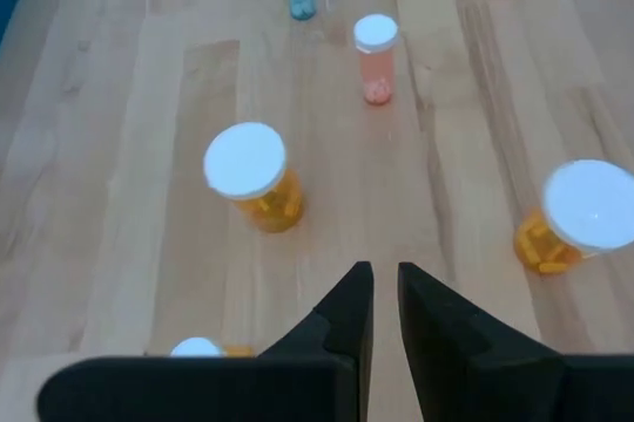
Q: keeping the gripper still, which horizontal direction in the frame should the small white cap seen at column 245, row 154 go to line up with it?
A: right
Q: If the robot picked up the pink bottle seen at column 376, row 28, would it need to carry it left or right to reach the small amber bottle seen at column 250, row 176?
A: left
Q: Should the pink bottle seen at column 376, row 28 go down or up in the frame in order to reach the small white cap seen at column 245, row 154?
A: down
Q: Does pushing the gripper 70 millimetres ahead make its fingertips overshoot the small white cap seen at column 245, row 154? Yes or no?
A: no
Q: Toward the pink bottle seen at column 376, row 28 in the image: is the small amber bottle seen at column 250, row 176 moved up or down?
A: up
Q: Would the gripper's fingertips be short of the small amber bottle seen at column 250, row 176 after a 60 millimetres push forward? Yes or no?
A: yes
